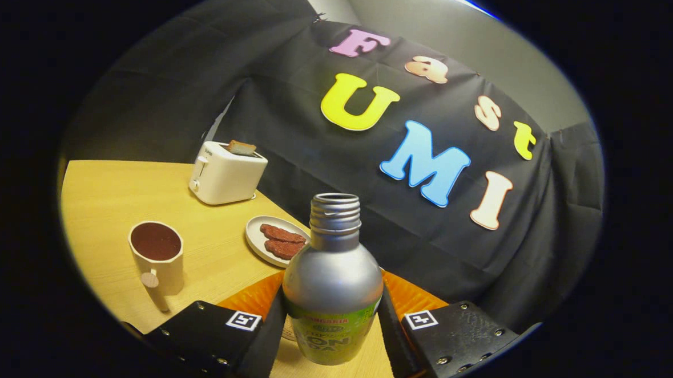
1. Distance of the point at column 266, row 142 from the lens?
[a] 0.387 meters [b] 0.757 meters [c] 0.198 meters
b
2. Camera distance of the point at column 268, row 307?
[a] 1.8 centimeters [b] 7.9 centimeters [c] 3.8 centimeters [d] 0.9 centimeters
b
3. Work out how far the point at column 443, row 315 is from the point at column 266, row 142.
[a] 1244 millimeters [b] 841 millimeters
b
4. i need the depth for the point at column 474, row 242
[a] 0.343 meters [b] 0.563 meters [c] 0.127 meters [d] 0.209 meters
b
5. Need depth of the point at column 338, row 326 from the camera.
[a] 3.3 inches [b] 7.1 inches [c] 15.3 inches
a
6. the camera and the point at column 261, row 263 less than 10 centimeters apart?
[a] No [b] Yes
a
